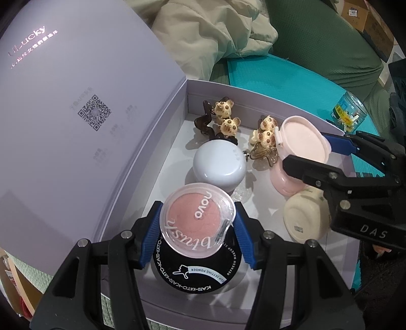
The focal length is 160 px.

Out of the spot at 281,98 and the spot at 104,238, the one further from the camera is the spot at 281,98.
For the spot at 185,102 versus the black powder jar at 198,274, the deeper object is the spot at 185,102.
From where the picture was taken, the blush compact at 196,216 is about 10.3 centimeters away.
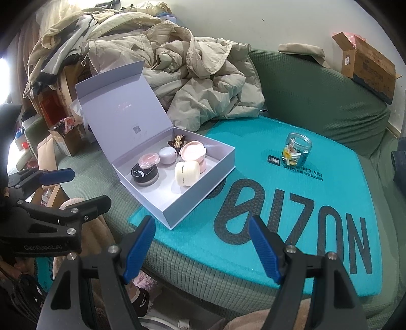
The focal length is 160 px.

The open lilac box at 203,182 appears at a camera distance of 29.9 centimeters.
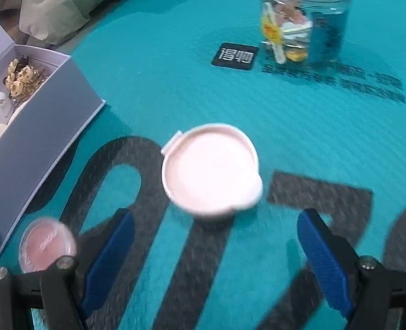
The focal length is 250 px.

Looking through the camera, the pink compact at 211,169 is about 14.7 centimeters away.
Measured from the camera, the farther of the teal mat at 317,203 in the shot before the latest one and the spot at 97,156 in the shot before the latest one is the spot at 97,156 in the shot before the latest one.
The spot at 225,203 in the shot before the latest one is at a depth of 32.2 centimeters.
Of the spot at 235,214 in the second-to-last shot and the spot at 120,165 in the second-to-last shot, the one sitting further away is the spot at 120,165 in the second-to-last shot.
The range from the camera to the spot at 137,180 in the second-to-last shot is 34.4 centimeters.
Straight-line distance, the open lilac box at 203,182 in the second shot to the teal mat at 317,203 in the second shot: 28.3 centimeters.
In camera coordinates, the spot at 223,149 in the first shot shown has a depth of 13.8 centimeters.
